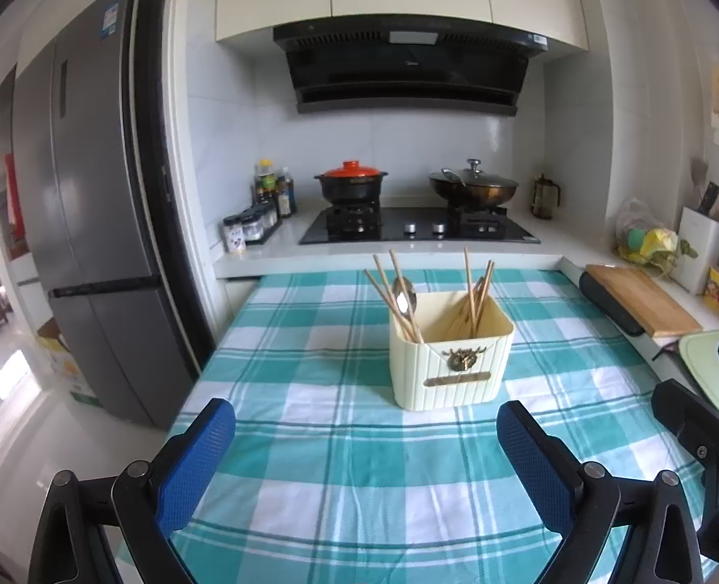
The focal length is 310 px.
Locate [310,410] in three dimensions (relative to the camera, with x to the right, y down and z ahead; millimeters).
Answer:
(-73, 176, 439)

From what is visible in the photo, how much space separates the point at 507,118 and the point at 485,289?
3.604ft

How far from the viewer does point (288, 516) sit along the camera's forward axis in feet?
0.943

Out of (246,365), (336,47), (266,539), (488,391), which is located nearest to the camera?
(266,539)

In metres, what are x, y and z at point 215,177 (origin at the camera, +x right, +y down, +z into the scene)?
(-0.444, -0.361, 0.860)

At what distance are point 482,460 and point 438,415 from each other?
9.8 centimetres

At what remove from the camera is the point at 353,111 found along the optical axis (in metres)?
1.161

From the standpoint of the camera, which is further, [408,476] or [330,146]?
[330,146]

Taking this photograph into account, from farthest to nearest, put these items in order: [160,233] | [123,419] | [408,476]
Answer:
[123,419] > [160,233] > [408,476]

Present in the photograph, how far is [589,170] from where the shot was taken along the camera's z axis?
33.60 inches

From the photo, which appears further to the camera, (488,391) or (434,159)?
(434,159)

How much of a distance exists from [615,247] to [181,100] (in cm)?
140.9

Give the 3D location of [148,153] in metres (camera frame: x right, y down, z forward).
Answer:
(-0.554, -0.376, 0.632)

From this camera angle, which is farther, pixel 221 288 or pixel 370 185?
pixel 370 185

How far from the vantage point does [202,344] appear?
91.3 centimetres

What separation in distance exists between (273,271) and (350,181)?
378 mm

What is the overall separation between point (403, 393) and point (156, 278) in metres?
0.817

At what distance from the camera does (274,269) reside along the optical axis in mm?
857

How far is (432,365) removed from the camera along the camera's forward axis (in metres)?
0.384

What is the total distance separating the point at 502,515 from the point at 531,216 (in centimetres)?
122.0

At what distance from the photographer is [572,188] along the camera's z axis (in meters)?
0.983

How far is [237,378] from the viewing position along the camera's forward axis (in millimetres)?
502

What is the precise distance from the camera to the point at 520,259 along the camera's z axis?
806 millimetres
